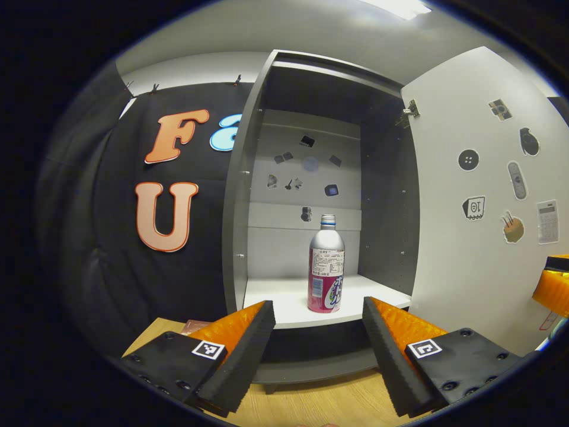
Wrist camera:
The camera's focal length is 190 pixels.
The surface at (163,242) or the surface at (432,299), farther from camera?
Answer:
surface at (163,242)
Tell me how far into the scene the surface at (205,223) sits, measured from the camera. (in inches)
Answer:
27
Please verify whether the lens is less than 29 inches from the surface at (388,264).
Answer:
yep
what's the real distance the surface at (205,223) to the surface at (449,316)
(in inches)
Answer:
30
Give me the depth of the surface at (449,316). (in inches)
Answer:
7
